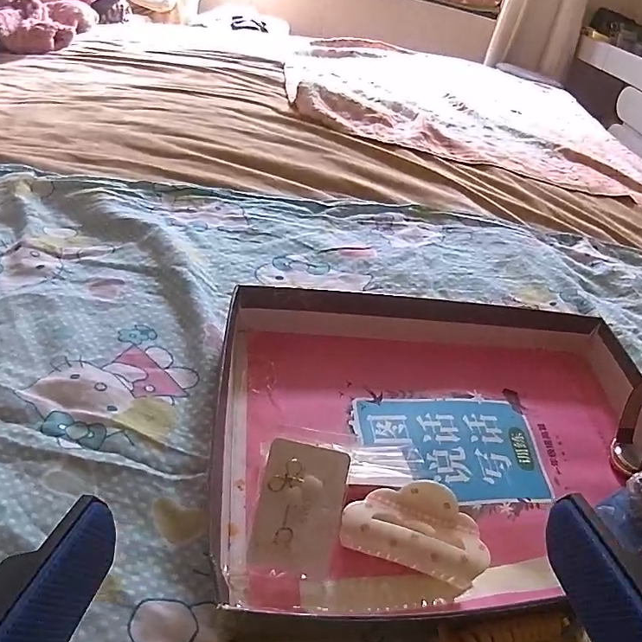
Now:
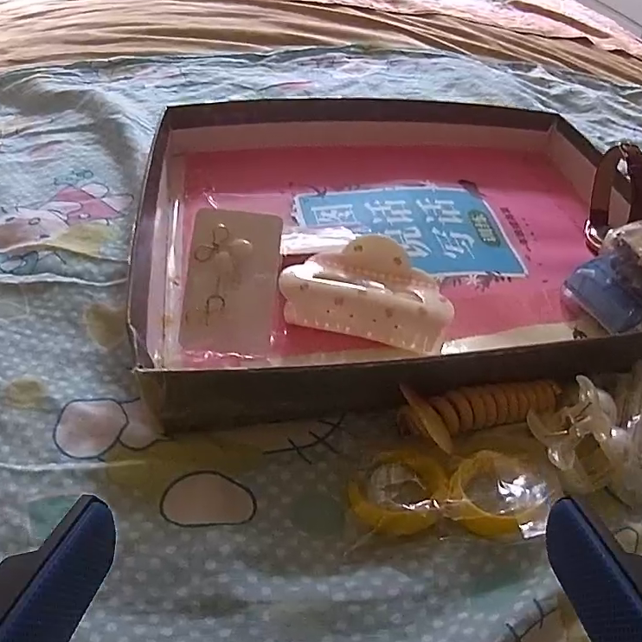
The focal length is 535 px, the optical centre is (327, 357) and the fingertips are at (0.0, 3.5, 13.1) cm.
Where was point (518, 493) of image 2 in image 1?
out of view
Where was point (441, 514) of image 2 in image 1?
out of view
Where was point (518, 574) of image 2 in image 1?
out of view
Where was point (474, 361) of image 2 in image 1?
[499, 610]
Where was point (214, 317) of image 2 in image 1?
[281, 546]
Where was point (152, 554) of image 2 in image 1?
out of view
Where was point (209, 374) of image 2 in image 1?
[283, 616]
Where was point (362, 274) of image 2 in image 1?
[415, 516]
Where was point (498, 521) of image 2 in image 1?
out of view
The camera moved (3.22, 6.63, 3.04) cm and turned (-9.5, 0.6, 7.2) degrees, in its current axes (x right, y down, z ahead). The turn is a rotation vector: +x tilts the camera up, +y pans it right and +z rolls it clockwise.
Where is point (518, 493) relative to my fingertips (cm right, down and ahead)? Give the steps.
In image 1: out of view, so can't triangulate
Estimated depth ≈ 18.6 cm
Right of the camera ≈ 7.1 cm
Down from the camera ≈ 5.1 cm
From the fingertips = (right, down, depth) − fingertips = (7.1, 5.1, 18.6) − (0.0, 3.5, 13.1) = (7.1, 1.6, 5.5) cm
Between the fingers? no
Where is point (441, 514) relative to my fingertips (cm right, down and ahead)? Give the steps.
In image 1: out of view, so can't triangulate
Estimated depth ≈ 18.1 cm
Right of the camera ≈ 4.1 cm
Down from the camera ≈ 5.6 cm
From the fingertips = (right, down, depth) − fingertips = (4.1, 5.6, 18.1) − (0.0, 3.5, 13.1) = (4.1, 2.1, 5.0) cm
Between the fingers? no
